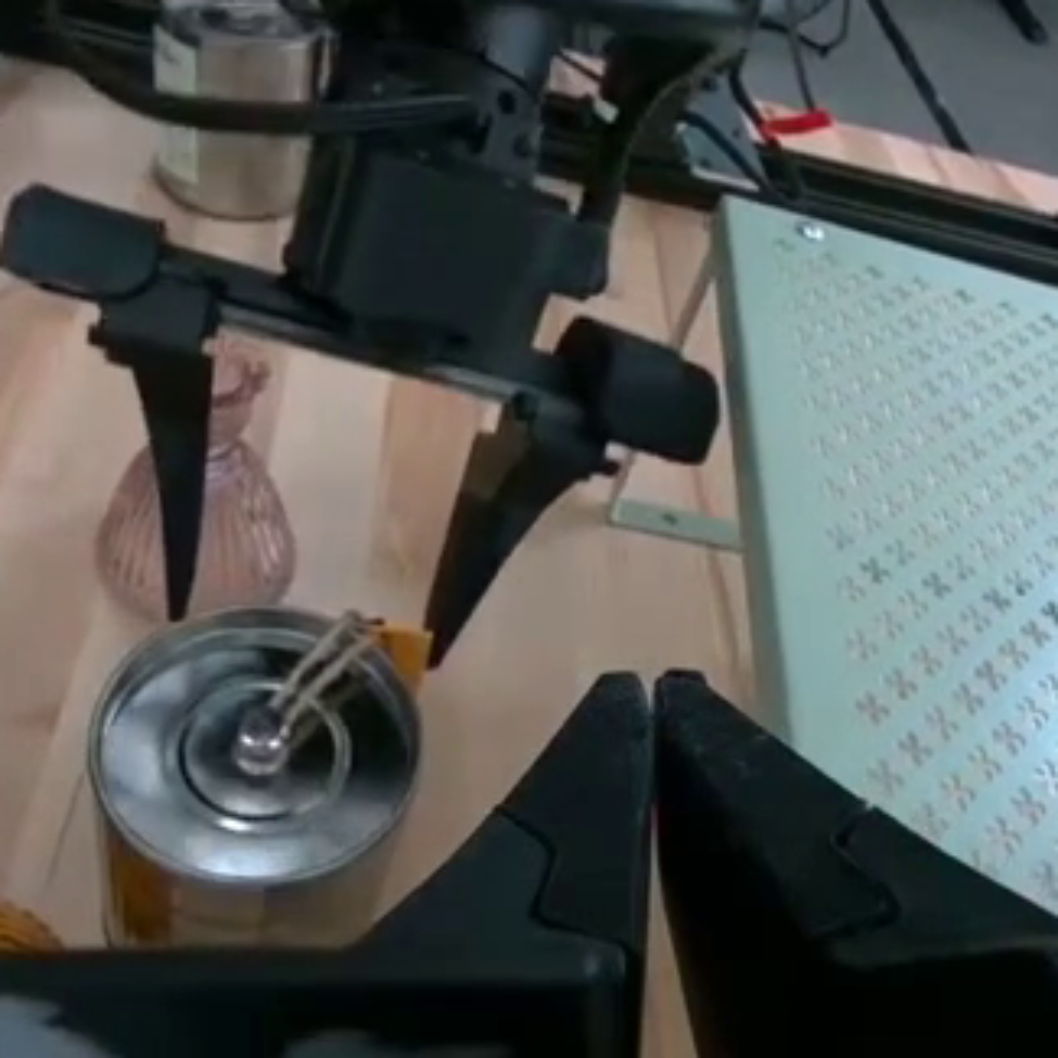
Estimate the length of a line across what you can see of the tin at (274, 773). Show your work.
Real size ≈ 6.9 cm
Opposite edges: (93, 783), (415, 766)
Size in the image = √((415 − 93)² + (783 − 766)²) = 322 px
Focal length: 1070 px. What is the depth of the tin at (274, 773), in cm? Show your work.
Distance from the camera = focal length × real size / size in the image = 1070 × 6.9 / 322 = 22.9 cm
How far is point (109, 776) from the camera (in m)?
0.228
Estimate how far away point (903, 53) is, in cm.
316.9
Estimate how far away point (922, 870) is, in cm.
6.7
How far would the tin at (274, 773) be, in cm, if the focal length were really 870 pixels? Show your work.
Distance from the camera = focal length × real size / size in the image = 870 × 6.9 / 322 = 18.6 cm
